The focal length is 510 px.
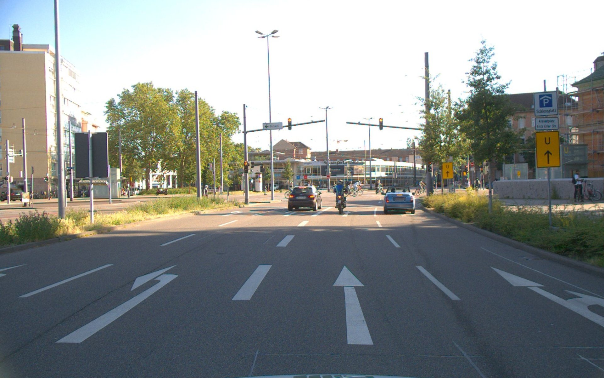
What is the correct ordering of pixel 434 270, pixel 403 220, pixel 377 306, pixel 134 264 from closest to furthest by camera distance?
pixel 377 306 → pixel 434 270 → pixel 134 264 → pixel 403 220

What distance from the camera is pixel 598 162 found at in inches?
2051

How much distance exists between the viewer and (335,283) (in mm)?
8047

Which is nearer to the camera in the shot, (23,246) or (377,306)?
(377,306)

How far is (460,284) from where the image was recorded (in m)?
8.04

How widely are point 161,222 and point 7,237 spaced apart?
806 centimetres

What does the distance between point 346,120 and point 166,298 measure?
117 feet

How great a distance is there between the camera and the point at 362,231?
1723 centimetres

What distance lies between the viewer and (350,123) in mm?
38444

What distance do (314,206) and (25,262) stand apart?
802 inches

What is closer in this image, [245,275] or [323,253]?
[245,275]

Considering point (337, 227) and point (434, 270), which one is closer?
point (434, 270)

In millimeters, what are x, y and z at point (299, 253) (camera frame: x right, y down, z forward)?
(-182, 1486, 11678)

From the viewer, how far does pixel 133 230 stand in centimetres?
1729

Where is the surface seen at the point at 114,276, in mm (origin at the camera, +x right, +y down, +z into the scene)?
(-3325, 1492, 8790)

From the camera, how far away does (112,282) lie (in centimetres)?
827

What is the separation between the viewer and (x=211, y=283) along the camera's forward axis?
8.10 metres

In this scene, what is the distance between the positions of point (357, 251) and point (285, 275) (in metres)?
3.47

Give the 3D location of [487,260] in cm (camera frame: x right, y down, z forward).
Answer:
(372, 148, 1049)

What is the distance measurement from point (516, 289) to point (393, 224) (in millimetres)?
11844

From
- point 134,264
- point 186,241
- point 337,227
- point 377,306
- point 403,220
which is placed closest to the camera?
point 377,306

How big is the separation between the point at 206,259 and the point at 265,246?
2.35 m

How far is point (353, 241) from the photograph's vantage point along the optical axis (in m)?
14.2
